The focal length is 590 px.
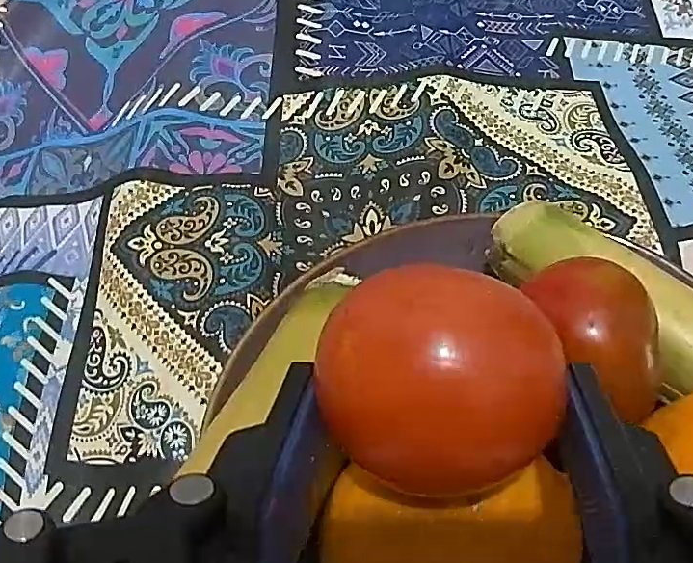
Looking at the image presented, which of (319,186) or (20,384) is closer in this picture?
(20,384)

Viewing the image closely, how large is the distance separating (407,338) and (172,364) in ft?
0.40

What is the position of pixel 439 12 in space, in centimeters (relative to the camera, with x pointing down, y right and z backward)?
(-14.2, 4.6, -28.8)

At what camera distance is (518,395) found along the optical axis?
0.10 metres

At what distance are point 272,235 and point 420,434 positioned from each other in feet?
0.47

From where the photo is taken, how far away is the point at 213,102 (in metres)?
0.27

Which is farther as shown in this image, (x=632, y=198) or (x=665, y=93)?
(x=665, y=93)

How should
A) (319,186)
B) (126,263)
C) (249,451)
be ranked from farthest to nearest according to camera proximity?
(319,186) > (126,263) > (249,451)

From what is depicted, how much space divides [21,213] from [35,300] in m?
0.06

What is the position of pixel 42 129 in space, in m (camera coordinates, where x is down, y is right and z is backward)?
(-0.075, -0.164, -0.278)

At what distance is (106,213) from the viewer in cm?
24.0

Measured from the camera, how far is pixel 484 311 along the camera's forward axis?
0.357 feet

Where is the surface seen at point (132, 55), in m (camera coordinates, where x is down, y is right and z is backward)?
(-0.116, -0.118, -0.286)

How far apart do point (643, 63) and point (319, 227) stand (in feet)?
0.66

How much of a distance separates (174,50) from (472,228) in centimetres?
17.9

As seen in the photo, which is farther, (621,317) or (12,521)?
(621,317)

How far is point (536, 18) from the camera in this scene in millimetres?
291

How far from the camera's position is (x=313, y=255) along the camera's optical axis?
23.4 cm

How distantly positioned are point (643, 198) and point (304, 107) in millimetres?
159

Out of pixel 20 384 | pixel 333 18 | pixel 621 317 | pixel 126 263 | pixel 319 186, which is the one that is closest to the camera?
pixel 621 317

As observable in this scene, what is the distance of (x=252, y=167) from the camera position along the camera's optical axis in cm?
25.2

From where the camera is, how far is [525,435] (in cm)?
10.3

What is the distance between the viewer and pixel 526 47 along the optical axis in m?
0.28
